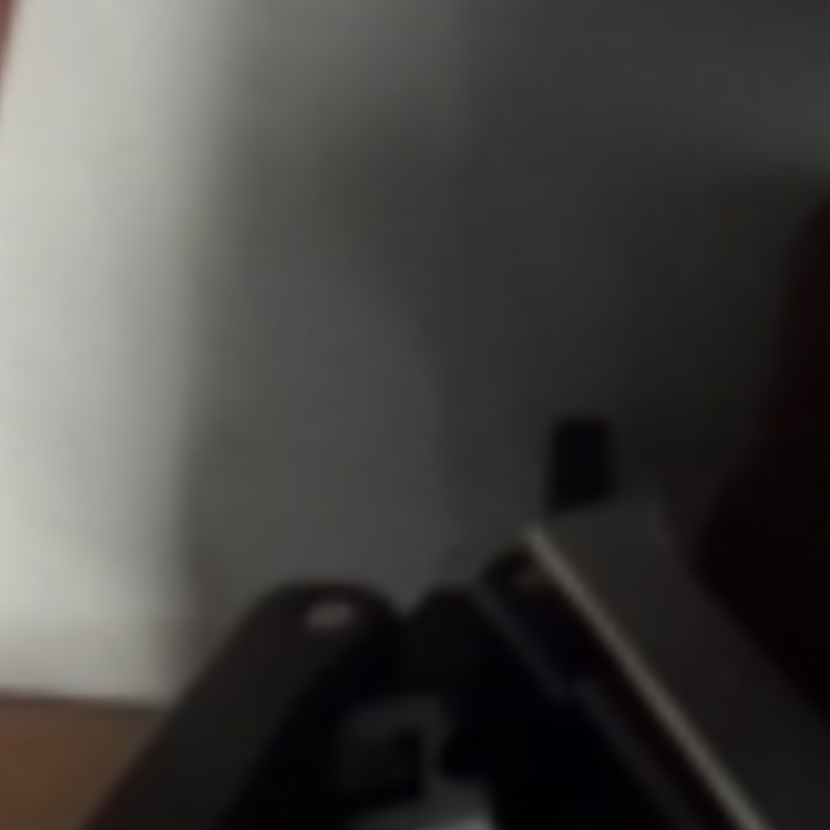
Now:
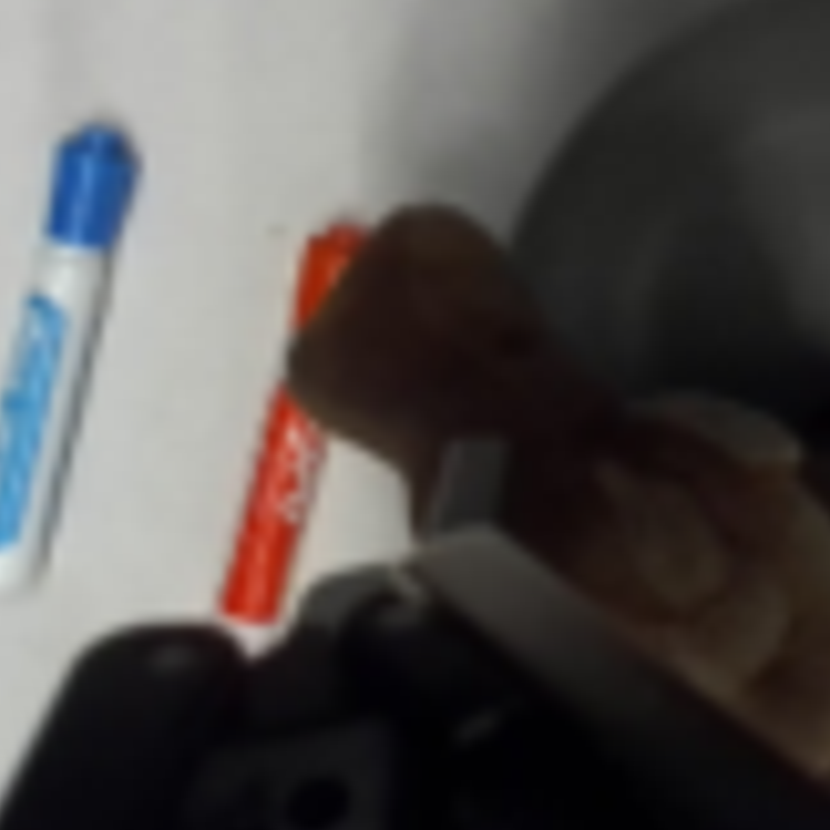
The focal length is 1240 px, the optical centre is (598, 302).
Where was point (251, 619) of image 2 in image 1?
out of view
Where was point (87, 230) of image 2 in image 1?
out of view
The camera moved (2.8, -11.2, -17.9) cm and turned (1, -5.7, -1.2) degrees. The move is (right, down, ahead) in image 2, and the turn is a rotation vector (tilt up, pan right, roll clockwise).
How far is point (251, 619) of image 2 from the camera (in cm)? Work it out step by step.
In image 1: out of view, so can't triangulate
Depth by eye ≈ 32.5 cm
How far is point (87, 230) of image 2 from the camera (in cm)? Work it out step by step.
In image 1: out of view, so can't triangulate
Depth by eye ≈ 31.5 cm
